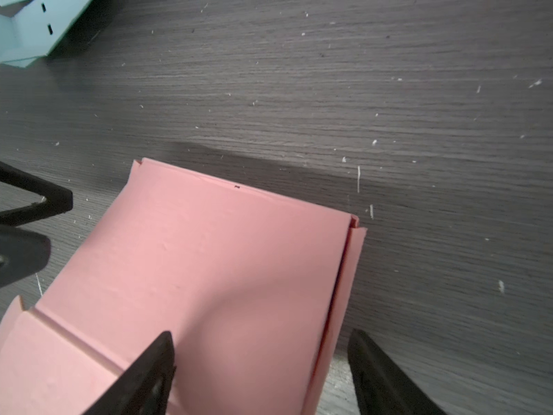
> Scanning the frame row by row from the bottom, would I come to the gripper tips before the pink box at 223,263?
Yes.
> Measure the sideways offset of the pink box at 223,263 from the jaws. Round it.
2 cm left.
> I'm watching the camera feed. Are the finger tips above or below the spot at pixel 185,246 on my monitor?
Below.
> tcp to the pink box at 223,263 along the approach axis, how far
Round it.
3 cm.
